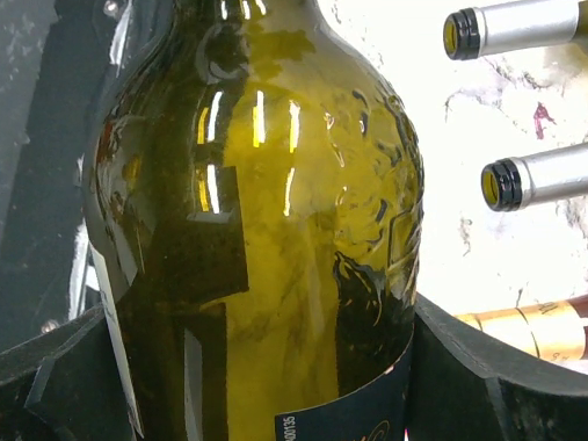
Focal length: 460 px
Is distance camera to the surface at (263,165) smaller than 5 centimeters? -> No.
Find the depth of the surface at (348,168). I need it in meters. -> The camera is 0.078 meters from the surface at (348,168).
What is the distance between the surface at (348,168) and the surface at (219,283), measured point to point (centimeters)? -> ~2.9 centimeters
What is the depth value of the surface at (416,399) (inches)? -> Looks like 4.4 inches.
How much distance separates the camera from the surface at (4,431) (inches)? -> It's 2.6 inches away.
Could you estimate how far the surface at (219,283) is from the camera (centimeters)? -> About 7.4 centimeters from the camera.
